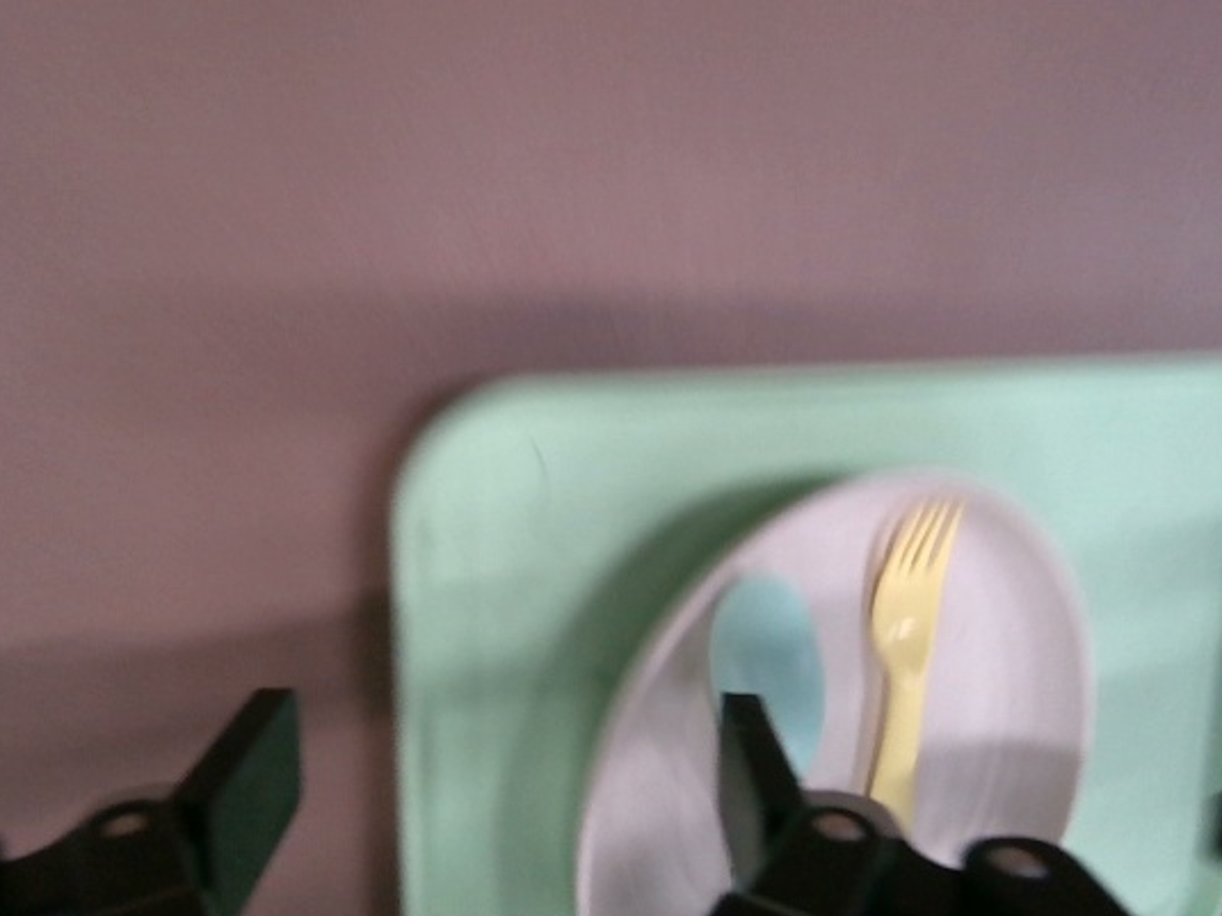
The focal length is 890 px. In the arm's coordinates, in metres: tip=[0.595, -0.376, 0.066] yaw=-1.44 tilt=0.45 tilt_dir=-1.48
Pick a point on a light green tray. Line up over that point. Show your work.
Light green tray: pixel (563, 501)
Where the gripper would land: (414, 661)
Offset right in the image: about 0.042 m
Offset up in the image: about 0.036 m
Image right, in the arm's axes = (cos(yaw), sin(yaw)) = (cos(-1.44), sin(-1.44)) = (0.130, -0.991)
Image up, in the arm's axes = (-sin(yaw), cos(yaw)) = (0.991, 0.130)
Move = offset right * image right + offset up * image up = 0.042 * (0.130, -0.991) + 0.036 * (0.991, 0.130) = (0.041, -0.037) m
Goal = tip + move = (0.595, -0.376) + (0.041, -0.037) = (0.636, -0.413) m
Length of the move = sqrt(0.041^2 + (-0.037)^2) = 0.055 m
Lined up before moving (within 0.02 m)? 0.055 >= 0.02, so no
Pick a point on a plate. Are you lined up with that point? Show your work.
Plate: pixel (1008, 700)
Where the gripper would land: (414, 661)
Offset right in the image: about 0.206 m
Offset up in the image: about -0.049 m
Image right, in the arm's axes = (cos(yaw), sin(yaw)) = (cos(-1.44), sin(-1.44)) = (0.130, -0.991)
Image up, in the arm's axes = (-sin(yaw), cos(yaw)) = (0.991, 0.130)
Move = offset right * image right + offset up * image up = 0.206 * (0.130, -0.991) + (-0.049) * (0.991, 0.130) = (-0.022, -0.211) m
Goal = tip + move = (0.595, -0.376) + (-0.022, -0.211) = (0.573, -0.587) m
Length of the move = sqrt((-0.022)^2 + (-0.211)^2) = 0.212 m
Lined up (within 0.02 m)? 0.212 >= 0.02, so no
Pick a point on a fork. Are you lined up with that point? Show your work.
Fork: pixel (917, 556)
Where the gripper would land: (414, 661)
Offset right in the image: about 0.156 m
Offset up in the image: about 0.009 m
Image right, in the arm's axes = (cos(yaw), sin(yaw)) = (cos(-1.44), sin(-1.44)) = (0.130, -0.991)
Image up, in the arm's axes = (-sin(yaw), cos(yaw)) = (0.991, 0.130)
Move = offset right * image right + offset up * image up = 0.156 * (0.130, -0.991) + 0.009 * (0.991, 0.130) = (0.029, -0.153) m
Goal = tip + move = (0.595, -0.376) + (0.029, -0.153) = (0.624, -0.529) m
Length of the move = sqrt(0.029^2 + (-0.153)^2) = 0.156 m
Lined up (within 0.02 m)? 0.156 >= 0.02, so no
